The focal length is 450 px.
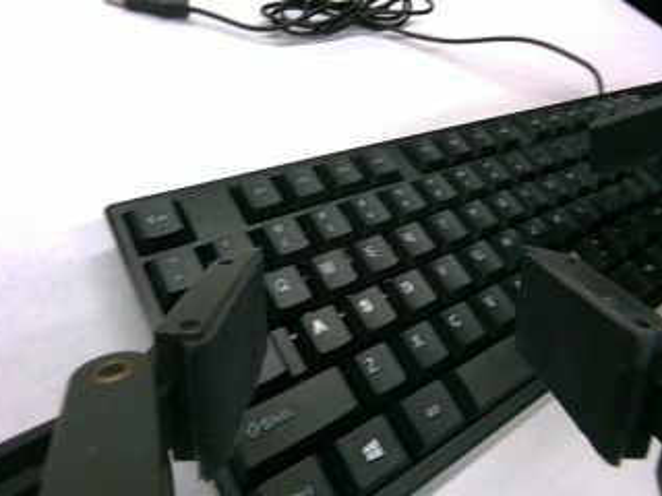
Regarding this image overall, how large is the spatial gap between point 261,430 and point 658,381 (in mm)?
96

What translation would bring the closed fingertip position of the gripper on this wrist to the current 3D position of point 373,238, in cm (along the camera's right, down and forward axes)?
(0.0, -1.1, 6.0)

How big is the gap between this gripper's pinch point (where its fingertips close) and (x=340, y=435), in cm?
5.5

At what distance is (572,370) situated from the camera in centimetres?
8.0

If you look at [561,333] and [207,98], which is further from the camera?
[207,98]

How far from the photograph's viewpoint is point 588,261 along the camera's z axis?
19.6 centimetres

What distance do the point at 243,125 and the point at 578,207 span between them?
0.173m

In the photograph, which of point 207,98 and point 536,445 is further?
point 207,98

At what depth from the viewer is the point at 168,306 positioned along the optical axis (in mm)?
143

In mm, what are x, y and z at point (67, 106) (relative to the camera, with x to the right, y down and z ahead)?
(-119, -64, 209)

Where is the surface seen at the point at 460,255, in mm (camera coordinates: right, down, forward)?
(53, 3, 181)

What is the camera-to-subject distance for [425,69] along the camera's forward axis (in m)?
0.304

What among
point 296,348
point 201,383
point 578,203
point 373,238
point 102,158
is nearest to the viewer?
point 201,383

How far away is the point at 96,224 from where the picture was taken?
0.577ft

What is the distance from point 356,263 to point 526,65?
0.274 meters

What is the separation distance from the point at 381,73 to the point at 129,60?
14.7 centimetres

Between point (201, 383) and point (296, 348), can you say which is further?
point (296, 348)

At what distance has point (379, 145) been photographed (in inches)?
8.30

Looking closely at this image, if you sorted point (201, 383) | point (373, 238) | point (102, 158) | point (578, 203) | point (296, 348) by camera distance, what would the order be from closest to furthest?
point (201, 383) → point (296, 348) → point (373, 238) → point (102, 158) → point (578, 203)

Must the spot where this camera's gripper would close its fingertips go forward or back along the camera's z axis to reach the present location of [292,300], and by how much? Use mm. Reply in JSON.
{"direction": "forward", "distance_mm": 37}

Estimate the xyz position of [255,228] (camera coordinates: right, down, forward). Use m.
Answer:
(-0.027, -0.007, 0.167)

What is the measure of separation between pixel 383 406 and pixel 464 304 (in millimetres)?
51

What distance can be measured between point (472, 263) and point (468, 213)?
0.026 m

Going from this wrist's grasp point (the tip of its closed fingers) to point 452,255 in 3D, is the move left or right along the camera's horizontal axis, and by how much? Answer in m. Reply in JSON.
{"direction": "right", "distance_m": 0.032}

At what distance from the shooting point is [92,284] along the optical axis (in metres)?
0.161

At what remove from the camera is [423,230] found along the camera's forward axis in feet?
0.616

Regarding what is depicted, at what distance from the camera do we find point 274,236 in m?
0.163
